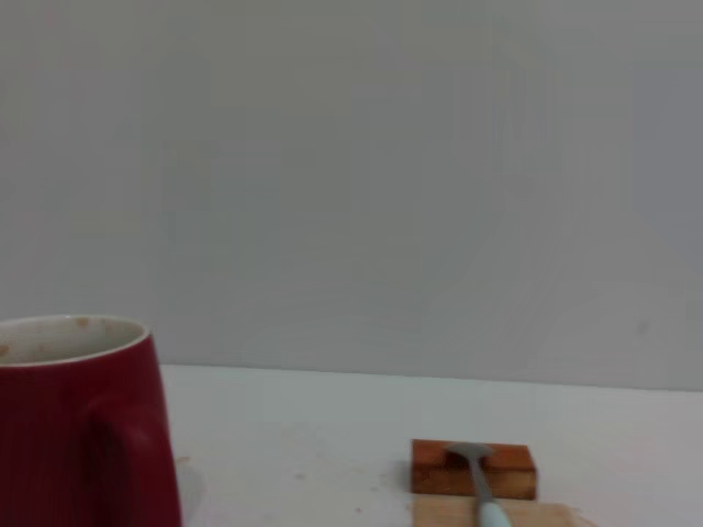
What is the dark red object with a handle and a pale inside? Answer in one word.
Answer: Mug
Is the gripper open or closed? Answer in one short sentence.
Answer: The gripper can't be seen in this photo, so I can't tell.
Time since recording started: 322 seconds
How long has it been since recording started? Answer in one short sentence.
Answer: It has been 322 seconds since recording started.
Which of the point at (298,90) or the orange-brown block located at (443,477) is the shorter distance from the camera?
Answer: The orange-brown block located at (443,477).
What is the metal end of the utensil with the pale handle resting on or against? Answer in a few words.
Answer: An orange-brown block
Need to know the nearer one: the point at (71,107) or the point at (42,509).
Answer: The point at (42,509).
